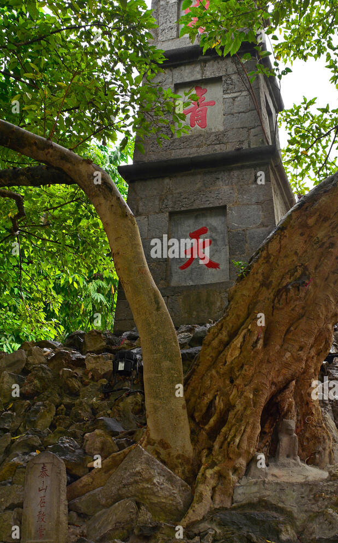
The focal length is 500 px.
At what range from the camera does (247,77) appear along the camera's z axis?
810 centimetres

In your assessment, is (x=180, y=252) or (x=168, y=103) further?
(x=180, y=252)

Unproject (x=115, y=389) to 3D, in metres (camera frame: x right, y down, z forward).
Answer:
(-0.57, 1.27, 5.44)

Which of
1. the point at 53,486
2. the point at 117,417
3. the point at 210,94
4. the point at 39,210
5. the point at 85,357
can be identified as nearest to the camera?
the point at 53,486

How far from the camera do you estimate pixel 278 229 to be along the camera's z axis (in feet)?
14.9

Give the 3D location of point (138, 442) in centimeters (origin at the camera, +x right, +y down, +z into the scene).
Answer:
(-25, 143, 422)

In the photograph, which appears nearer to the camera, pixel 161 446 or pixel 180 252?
pixel 161 446

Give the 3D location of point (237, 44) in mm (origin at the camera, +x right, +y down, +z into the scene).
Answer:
(731, -2404, 5349)

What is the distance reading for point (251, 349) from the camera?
13.8 ft

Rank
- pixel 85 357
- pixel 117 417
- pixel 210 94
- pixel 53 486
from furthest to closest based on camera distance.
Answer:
pixel 210 94 > pixel 85 357 > pixel 117 417 > pixel 53 486

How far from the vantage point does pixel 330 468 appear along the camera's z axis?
404 cm

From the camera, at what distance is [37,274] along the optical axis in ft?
32.8

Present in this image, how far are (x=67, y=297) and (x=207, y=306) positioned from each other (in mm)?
8607

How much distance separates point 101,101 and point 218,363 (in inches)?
149

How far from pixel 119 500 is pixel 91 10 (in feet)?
17.5

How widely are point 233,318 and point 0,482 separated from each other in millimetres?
2435

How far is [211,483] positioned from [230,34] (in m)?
4.71

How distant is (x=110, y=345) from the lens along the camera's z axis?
670 cm

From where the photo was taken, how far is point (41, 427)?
16.4ft

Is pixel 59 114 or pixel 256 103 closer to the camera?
pixel 59 114

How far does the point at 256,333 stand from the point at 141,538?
180 centimetres

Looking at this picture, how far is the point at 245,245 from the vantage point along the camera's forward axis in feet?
25.5

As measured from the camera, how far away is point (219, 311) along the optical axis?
7.40 metres
